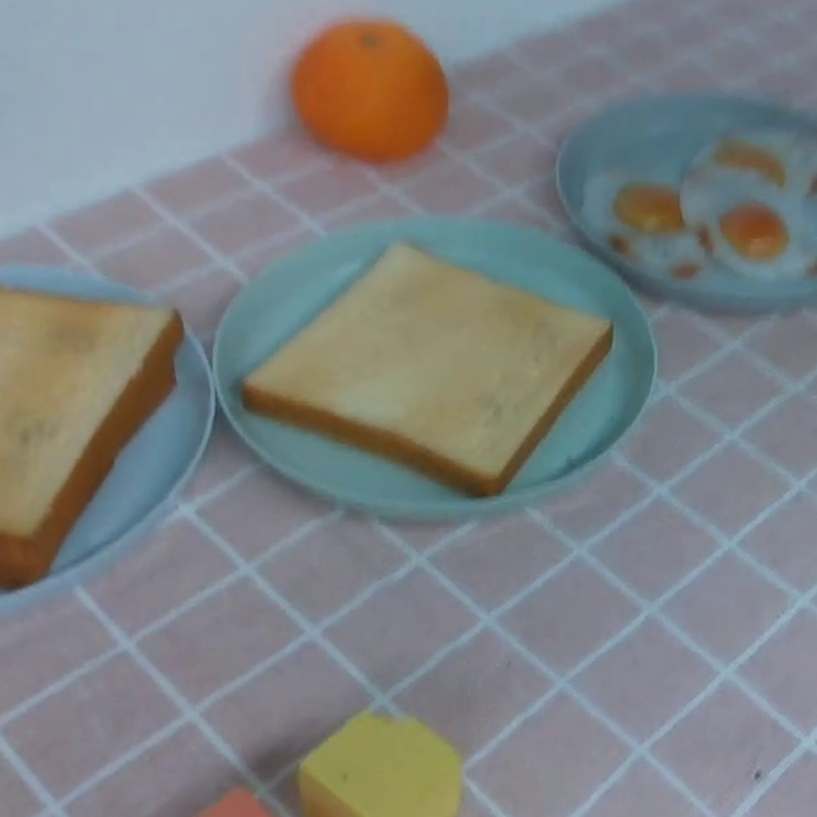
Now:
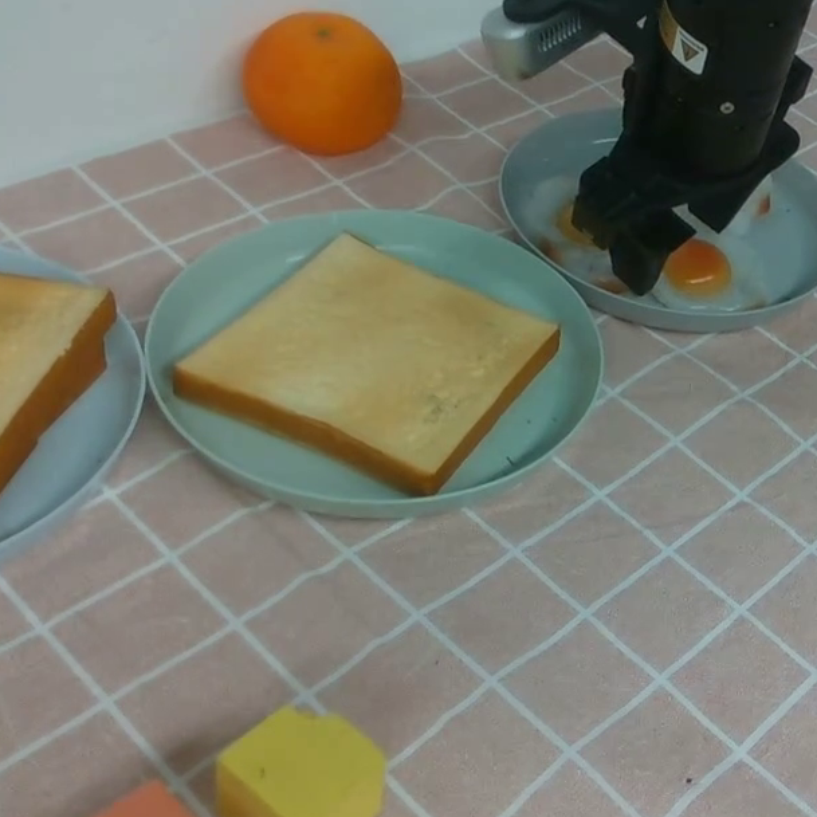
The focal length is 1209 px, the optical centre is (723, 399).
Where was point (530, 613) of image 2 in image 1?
[597, 612]
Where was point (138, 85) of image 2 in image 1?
[194, 103]
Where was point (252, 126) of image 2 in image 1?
[305, 138]
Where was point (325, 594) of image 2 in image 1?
[396, 600]
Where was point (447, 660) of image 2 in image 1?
[517, 661]
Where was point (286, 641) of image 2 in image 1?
[361, 647]
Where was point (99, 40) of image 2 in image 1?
[154, 62]
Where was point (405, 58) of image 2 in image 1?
[450, 60]
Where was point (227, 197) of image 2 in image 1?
[284, 210]
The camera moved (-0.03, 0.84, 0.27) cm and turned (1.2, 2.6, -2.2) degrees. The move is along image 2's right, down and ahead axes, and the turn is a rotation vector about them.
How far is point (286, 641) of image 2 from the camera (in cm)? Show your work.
Match in image 1: (361, 647)
Lens distortion: small
With the camera's turn undone = (361, 647) rotated by (-1.2, -2.6, 2.2) degrees = (289, 662)
Disparity in y = 662 - 641 = 21 px
Pixels from centre = 662 - 399 = 263 px
Depth = (focal length * move down - pixels from centre * move ahead) / disparity = (1209 * 0.84 - 263 * 0.27) / 21 = (1015.56 - 71.01) / 21 = 944.55 / 21 = 45.0 cm
